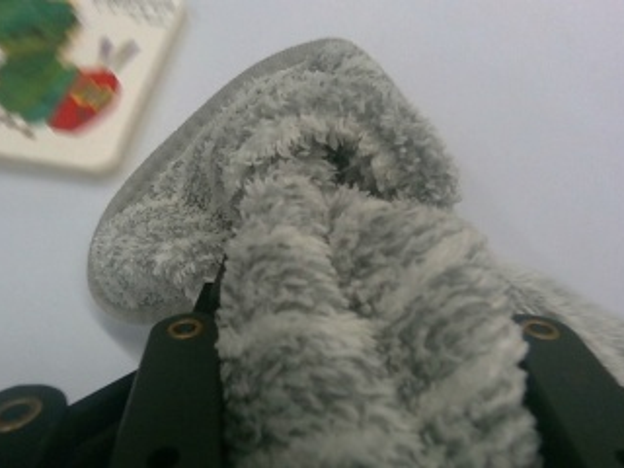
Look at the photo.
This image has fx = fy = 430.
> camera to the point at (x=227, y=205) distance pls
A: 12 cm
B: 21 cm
A
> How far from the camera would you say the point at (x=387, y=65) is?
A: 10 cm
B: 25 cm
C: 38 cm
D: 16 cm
B
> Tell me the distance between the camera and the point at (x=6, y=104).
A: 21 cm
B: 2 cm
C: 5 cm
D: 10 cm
A
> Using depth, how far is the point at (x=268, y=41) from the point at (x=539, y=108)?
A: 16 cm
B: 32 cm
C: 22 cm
A
